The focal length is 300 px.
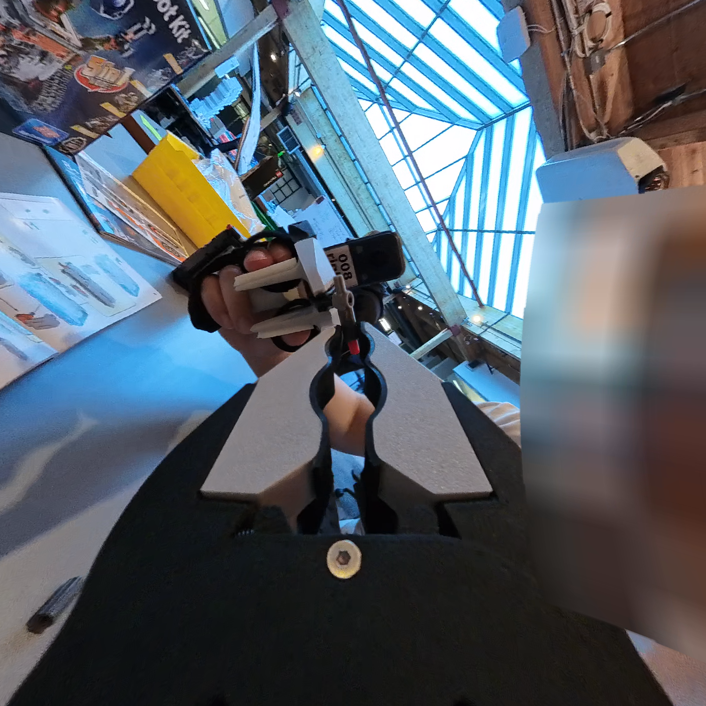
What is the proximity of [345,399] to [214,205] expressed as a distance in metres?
0.45

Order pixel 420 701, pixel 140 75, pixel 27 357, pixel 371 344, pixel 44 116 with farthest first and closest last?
pixel 140 75, pixel 44 116, pixel 27 357, pixel 371 344, pixel 420 701

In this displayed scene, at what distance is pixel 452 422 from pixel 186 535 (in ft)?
0.21

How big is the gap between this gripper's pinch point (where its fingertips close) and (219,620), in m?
0.12

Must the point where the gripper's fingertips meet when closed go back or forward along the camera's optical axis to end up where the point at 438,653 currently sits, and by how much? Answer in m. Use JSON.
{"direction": "back", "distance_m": 0.112}

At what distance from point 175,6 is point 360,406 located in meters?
0.48

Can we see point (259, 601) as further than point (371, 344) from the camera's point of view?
No

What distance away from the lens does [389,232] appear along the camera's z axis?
27.1cm

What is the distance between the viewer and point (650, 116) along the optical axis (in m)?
2.03

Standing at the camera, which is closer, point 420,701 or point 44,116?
point 420,701

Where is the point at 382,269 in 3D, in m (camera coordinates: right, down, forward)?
(0.028, -0.080, 0.284)

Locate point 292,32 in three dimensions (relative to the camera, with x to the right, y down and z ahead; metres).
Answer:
(-1.014, -5.374, 4.967)

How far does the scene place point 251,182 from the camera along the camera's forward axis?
113.5 centimetres

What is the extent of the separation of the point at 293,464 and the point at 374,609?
3.3 cm

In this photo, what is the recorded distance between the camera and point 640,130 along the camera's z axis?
216.8 cm

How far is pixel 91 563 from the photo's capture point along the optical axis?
0.14 meters

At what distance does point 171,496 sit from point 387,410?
5.5 cm

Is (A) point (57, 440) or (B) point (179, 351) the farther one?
(B) point (179, 351)

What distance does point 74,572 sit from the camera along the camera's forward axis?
0.14 m

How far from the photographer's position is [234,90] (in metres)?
4.51

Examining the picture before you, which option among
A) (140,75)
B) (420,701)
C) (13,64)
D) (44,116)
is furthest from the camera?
(140,75)

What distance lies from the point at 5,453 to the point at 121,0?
0.36m

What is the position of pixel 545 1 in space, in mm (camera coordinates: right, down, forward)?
(1205, -2202, 1854)

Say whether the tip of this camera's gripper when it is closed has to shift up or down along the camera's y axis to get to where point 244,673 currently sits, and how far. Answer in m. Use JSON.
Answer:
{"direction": "down", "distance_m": 0.057}

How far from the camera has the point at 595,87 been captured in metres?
2.10

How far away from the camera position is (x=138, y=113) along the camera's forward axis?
0.83 meters

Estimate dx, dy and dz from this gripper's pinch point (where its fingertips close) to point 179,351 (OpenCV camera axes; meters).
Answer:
(-0.187, 0.013, 0.169)
